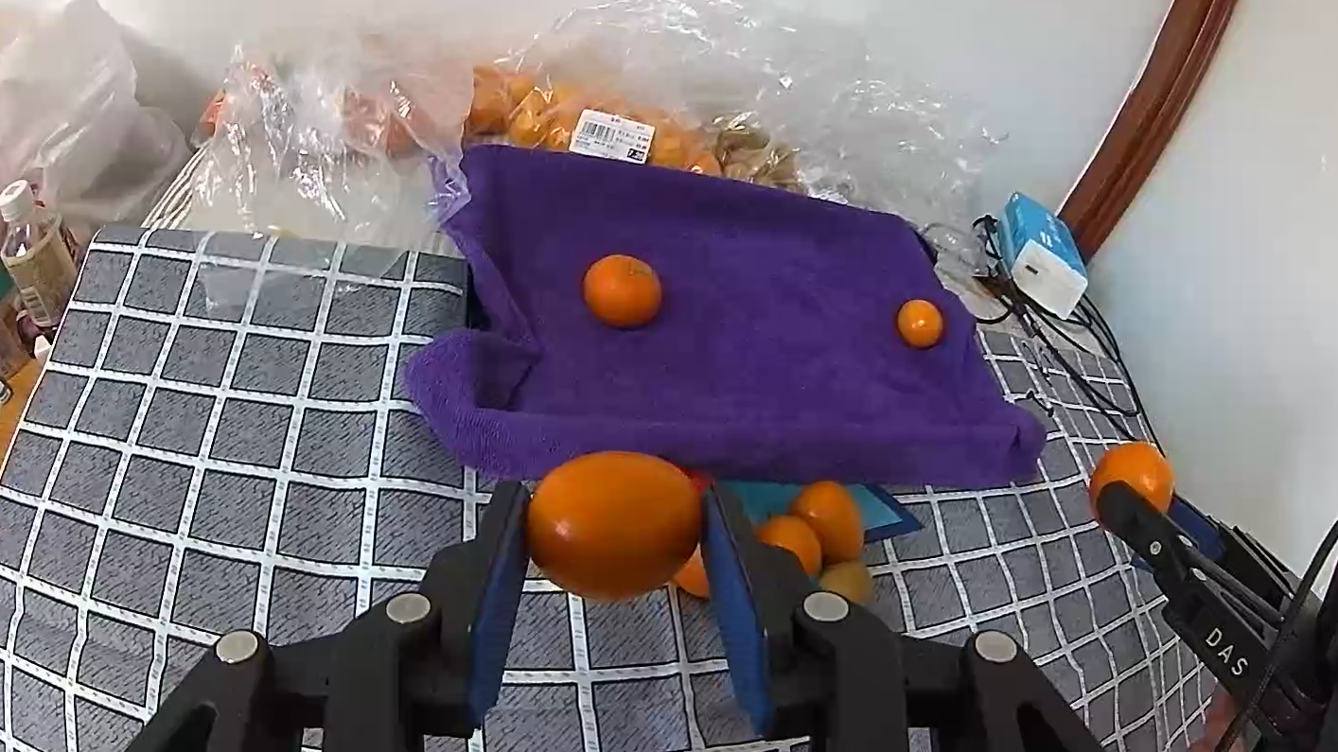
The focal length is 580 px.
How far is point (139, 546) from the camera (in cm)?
17.3
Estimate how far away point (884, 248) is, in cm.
41.7
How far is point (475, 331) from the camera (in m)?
0.26
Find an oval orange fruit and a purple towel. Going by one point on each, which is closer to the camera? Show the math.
Oval orange fruit: at (615, 523), depth ≈ 10.4 cm
Purple towel: at (773, 365), depth ≈ 32.6 cm
Comparison: 10.4 < 32.6
Closer: oval orange fruit
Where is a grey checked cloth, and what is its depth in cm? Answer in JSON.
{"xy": [210, 468], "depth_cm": 20.9}
